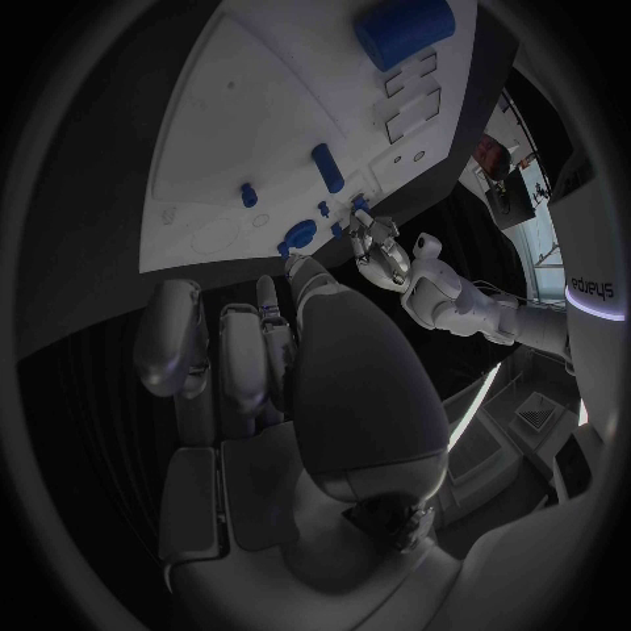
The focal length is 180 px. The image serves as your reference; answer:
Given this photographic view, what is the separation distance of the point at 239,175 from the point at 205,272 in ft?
0.606

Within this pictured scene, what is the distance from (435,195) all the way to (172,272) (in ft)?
2.436

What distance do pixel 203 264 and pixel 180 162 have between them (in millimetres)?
175

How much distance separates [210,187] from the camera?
115 mm

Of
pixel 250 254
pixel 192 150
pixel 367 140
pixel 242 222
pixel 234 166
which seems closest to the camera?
pixel 192 150

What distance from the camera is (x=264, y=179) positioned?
141 mm

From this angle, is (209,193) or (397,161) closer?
(209,193)

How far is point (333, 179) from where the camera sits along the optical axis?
0.134m

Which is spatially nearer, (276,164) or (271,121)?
(271,121)

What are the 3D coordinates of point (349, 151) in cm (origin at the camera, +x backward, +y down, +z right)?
(-17.2, -15.4, 4.5)

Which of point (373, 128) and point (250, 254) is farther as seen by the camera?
point (250, 254)

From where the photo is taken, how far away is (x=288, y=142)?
0.382 feet

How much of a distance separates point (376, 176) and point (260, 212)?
180 mm

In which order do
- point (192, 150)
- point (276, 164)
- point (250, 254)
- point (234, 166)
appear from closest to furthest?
point (192, 150)
point (234, 166)
point (276, 164)
point (250, 254)

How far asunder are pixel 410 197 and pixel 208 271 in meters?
0.514

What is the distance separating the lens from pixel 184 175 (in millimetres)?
90

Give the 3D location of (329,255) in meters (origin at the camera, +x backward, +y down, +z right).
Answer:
(-0.610, -0.167, 0.065)

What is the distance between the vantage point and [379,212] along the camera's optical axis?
413mm

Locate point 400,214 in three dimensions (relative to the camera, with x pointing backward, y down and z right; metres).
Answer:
(-0.524, -0.274, 0.307)

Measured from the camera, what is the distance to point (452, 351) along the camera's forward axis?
0.953 m

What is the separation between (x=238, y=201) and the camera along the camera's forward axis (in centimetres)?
14.9

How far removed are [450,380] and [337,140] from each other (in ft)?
4.518

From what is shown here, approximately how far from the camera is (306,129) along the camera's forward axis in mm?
112
